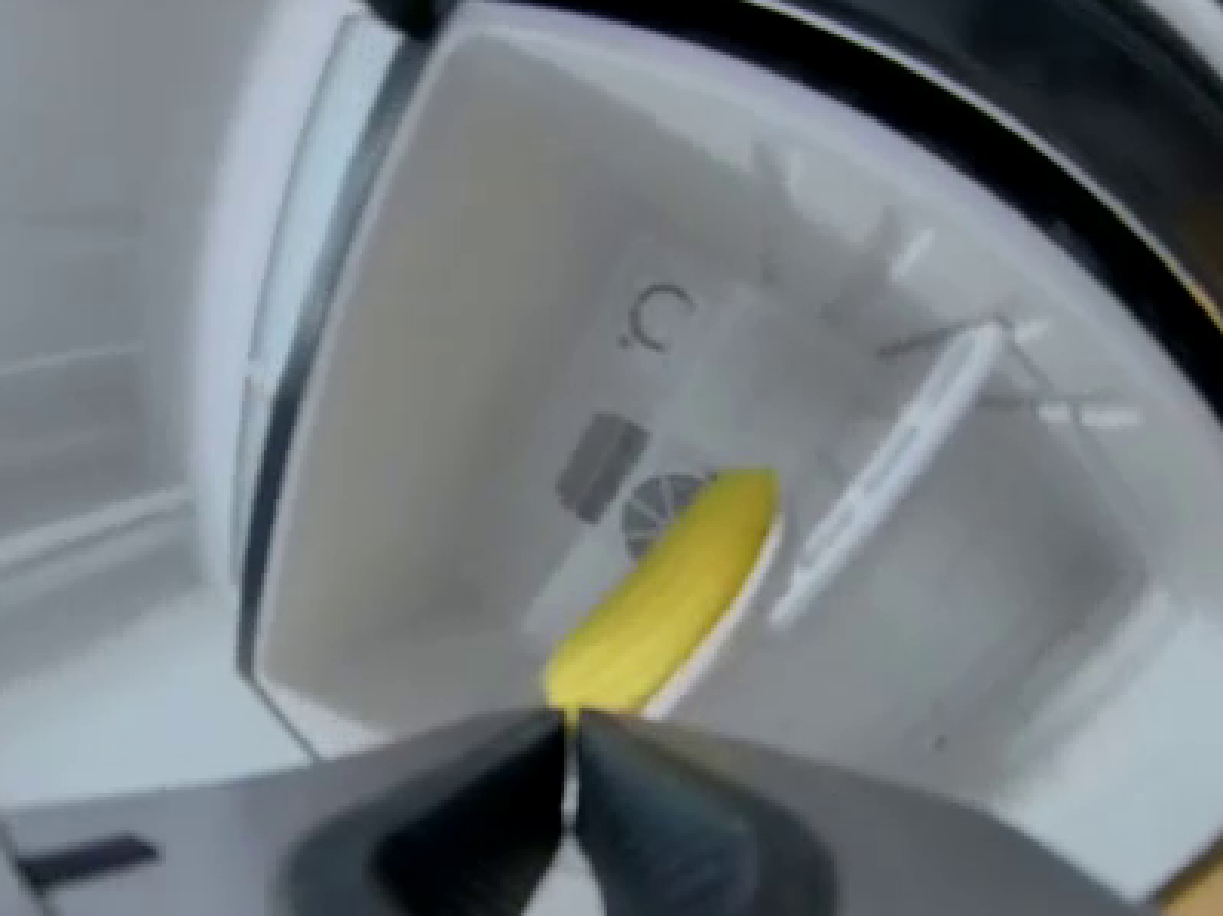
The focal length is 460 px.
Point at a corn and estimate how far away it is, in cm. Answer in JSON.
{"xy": [663, 595], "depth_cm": 19.5}
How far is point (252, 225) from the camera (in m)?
1.10
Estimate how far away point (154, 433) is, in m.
1.73
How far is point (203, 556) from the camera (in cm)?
177.0
